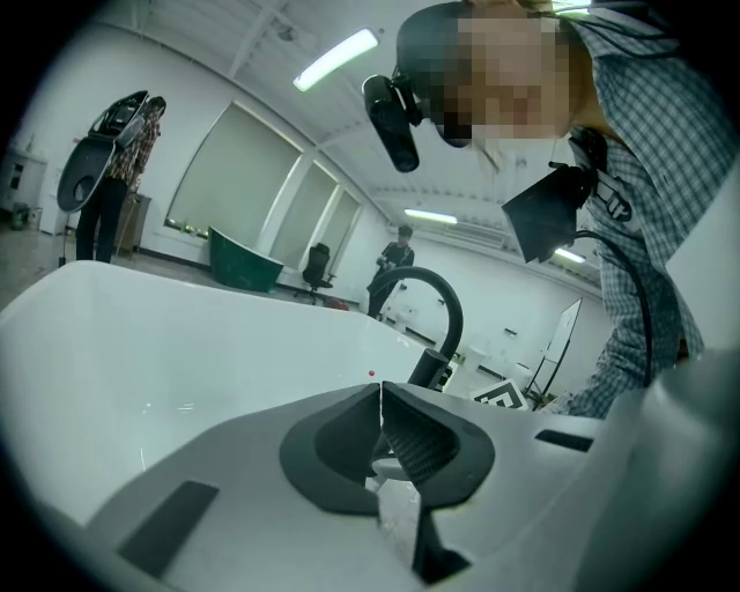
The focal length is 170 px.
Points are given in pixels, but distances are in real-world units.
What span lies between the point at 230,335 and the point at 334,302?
1667mm

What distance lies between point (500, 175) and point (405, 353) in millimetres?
3038

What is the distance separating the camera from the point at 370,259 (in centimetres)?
538.9

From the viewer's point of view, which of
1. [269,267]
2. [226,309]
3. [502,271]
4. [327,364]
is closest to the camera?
[226,309]

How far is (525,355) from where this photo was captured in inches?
124.17

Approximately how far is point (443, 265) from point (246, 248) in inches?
174.34

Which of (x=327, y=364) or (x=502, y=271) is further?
(x=502, y=271)

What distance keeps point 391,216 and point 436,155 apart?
9.170ft

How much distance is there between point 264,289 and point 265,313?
2.535 meters

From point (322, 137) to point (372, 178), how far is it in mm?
1508

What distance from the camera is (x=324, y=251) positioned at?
386.6 cm

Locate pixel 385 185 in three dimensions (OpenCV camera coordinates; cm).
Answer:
(28.6, -266.9, 384.6)

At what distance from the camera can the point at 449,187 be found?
3008 millimetres

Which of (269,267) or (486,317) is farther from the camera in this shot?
(486,317)

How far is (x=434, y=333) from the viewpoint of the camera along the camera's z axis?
4432 mm

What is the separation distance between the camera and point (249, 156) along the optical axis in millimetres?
2204

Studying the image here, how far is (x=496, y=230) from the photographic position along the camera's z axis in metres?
3.029

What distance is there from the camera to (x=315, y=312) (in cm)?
94.4

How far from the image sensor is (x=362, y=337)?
1.331 metres

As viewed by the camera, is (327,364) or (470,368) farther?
(470,368)

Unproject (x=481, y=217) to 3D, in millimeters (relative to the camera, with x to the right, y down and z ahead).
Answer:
(2384, -1699, 3318)

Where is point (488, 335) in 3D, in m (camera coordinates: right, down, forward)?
(2.756, 1.001, 3.691)

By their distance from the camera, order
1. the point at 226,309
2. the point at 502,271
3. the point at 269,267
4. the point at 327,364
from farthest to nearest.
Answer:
the point at 502,271 > the point at 269,267 > the point at 327,364 > the point at 226,309
